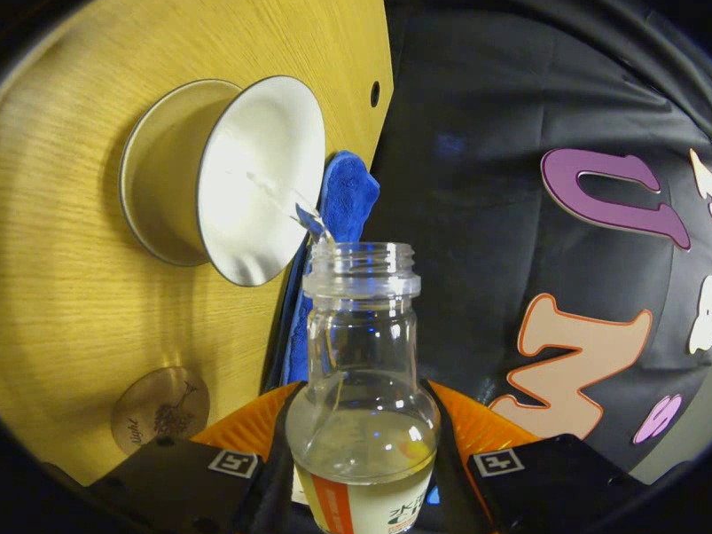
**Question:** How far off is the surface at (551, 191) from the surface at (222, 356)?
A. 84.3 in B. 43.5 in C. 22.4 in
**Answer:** C

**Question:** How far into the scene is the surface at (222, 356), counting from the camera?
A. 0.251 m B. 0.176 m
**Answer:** A

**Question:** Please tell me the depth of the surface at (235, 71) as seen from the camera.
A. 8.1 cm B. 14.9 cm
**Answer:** B

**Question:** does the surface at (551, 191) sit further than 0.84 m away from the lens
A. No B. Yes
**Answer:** A

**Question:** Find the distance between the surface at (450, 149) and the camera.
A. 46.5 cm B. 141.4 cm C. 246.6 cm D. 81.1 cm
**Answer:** A

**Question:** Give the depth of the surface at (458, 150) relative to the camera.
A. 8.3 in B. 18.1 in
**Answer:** B

